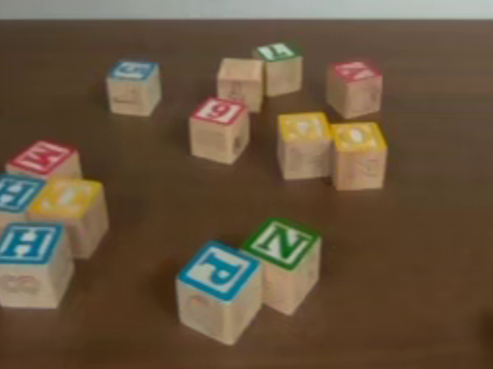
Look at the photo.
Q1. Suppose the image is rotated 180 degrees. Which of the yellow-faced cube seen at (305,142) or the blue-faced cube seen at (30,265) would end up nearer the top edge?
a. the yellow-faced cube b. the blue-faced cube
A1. b

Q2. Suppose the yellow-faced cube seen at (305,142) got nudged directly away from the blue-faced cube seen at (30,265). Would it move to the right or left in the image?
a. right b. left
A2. a

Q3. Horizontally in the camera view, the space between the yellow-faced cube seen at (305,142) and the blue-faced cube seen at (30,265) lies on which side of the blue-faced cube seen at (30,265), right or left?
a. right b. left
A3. a

